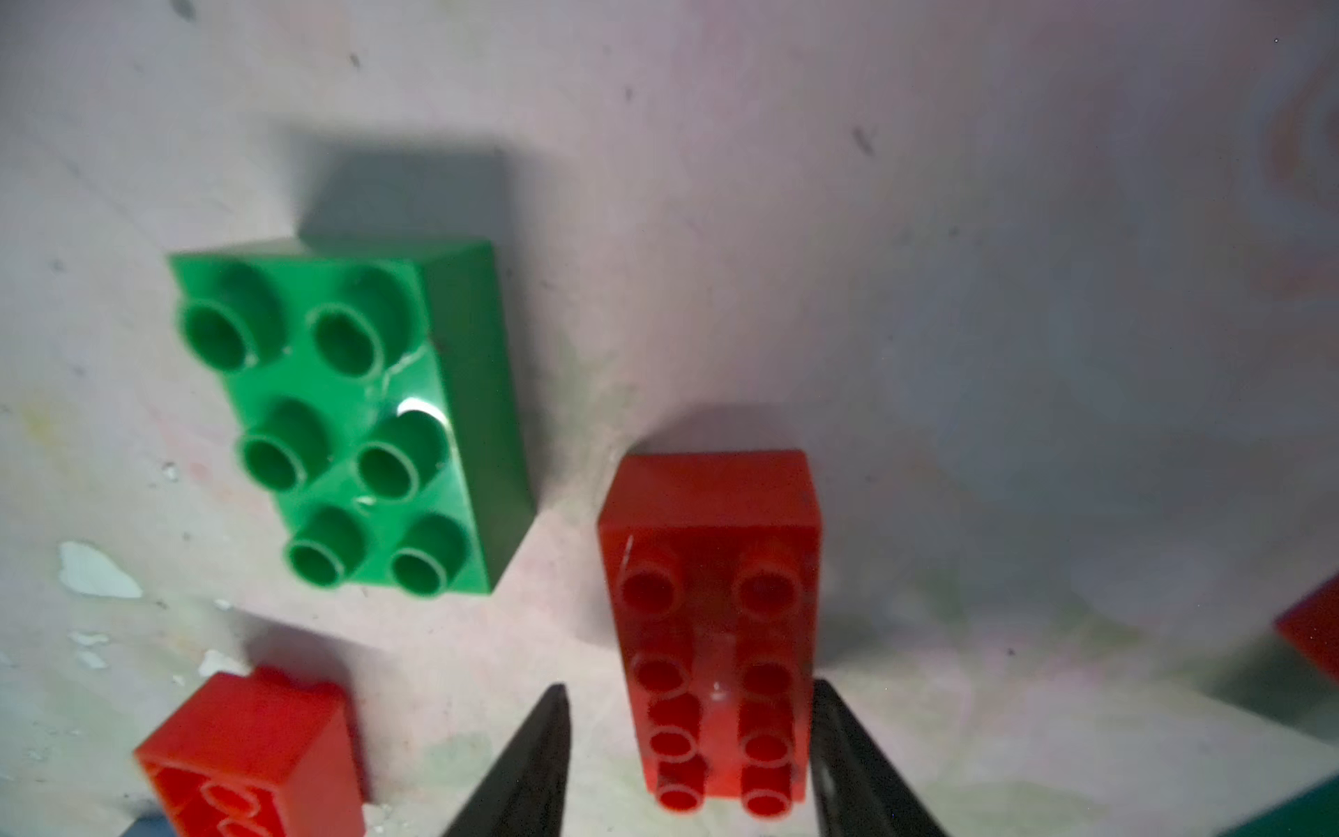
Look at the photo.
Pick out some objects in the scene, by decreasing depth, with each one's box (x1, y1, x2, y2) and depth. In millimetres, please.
- red toy brick: [135, 670, 365, 837]; 106 mm
- red toy brick: [598, 451, 822, 817]; 69 mm
- green toy brick: [170, 240, 535, 596]; 62 mm

